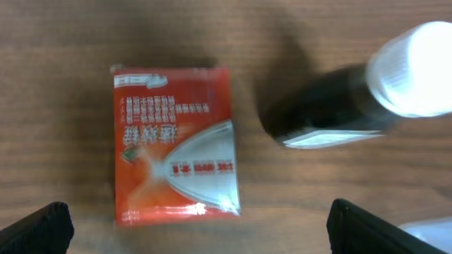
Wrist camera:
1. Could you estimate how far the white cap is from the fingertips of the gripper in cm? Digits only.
9.6
